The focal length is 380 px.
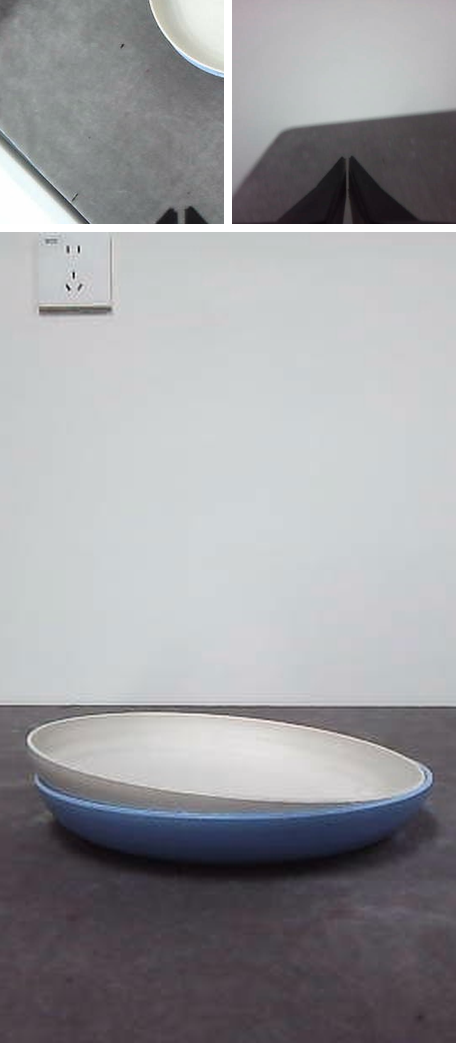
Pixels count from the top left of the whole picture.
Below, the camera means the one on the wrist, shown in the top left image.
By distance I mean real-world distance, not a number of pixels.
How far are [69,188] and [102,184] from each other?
0.04m

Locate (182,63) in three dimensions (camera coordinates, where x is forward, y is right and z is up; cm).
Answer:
(35.7, 6.6, 4.6)

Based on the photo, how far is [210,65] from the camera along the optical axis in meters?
0.32

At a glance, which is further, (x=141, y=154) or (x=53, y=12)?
(x=53, y=12)

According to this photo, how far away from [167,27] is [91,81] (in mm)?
99

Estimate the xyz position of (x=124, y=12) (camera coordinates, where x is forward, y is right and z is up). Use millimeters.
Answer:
(406, 14, 104)

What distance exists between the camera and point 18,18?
1.560ft

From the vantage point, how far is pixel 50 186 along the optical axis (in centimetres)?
38.8

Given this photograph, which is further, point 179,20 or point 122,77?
point 122,77

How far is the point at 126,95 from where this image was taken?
375 millimetres

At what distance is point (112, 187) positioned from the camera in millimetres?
354

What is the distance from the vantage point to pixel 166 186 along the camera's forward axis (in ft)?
1.08

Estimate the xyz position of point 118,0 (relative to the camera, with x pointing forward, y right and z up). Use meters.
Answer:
(0.414, 0.008, 0.118)

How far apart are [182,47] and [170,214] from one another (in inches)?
9.76

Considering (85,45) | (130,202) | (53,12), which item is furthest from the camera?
(53,12)

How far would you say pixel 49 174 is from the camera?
1.284 ft

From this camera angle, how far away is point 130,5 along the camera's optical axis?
1.329ft

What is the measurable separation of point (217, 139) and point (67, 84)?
174mm

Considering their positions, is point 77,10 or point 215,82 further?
point 77,10

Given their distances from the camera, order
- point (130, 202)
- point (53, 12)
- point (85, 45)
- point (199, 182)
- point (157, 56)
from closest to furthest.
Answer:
point (199, 182) < point (130, 202) < point (157, 56) < point (85, 45) < point (53, 12)

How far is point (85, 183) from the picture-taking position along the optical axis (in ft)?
1.21

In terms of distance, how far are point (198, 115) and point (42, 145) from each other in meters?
0.17

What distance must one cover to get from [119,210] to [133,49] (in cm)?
15.9
